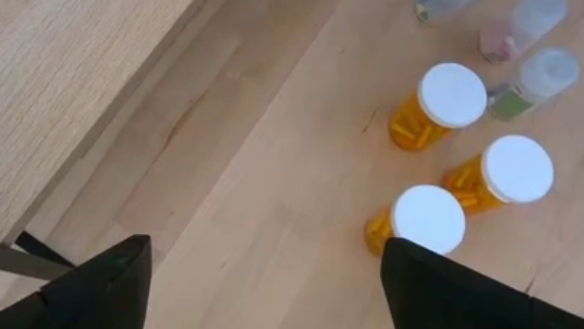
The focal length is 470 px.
The along-axis distance from the fingertips to the tiny bottle near (x=547, y=75) works out to 231 mm.
Along its own axes, the gripper should go toward the tiny bottle near (x=547, y=75) by 214 mm to the right and 17 mm up.
The lateral shift required before the jaws line up with the white cap near (x=426, y=214) is 110 mm to the right.
